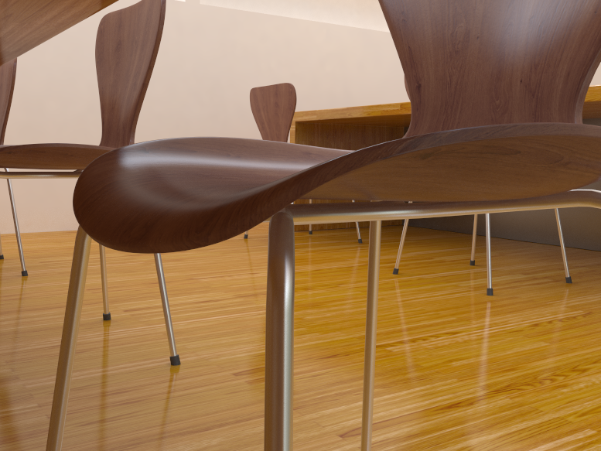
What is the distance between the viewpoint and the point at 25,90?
3.31 m

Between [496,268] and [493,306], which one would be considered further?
[496,268]

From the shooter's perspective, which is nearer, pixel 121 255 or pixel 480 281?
pixel 480 281

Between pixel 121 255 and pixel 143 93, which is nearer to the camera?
pixel 143 93

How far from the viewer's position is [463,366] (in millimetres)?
1256

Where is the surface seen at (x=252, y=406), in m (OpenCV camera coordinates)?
(-0.07, 0.28, 1.06)

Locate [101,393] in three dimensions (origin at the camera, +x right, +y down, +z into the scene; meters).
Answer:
(-0.32, 0.27, 1.12)

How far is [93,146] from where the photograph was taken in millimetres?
1171

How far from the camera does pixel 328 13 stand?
445 cm

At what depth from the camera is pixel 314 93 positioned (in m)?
4.19

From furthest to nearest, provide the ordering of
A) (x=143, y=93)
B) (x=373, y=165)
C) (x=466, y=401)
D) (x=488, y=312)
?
(x=488, y=312) → (x=143, y=93) → (x=466, y=401) → (x=373, y=165)

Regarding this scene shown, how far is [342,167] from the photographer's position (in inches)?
11.3

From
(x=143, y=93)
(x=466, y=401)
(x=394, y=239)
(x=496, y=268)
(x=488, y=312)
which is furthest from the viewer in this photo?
(x=394, y=239)

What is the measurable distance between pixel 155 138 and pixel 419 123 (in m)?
3.20

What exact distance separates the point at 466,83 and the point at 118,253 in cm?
229

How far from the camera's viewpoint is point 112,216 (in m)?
0.42

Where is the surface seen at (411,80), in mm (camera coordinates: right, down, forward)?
(105, -136, 639)

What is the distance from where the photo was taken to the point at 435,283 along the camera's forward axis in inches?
82.1

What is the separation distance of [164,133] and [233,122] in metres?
0.42

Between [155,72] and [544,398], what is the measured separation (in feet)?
9.88

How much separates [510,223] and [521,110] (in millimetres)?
2829

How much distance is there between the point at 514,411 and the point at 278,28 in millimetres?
3343

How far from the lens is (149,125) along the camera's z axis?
3654 mm
